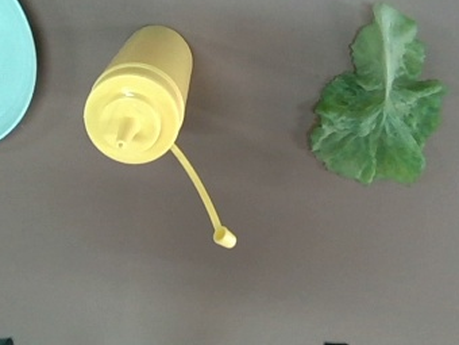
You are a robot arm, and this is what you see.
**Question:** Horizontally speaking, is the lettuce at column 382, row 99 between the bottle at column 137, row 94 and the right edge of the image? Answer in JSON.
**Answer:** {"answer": "yes"}

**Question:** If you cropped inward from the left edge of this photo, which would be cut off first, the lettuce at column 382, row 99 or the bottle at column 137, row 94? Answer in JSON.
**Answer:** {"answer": "the bottle"}

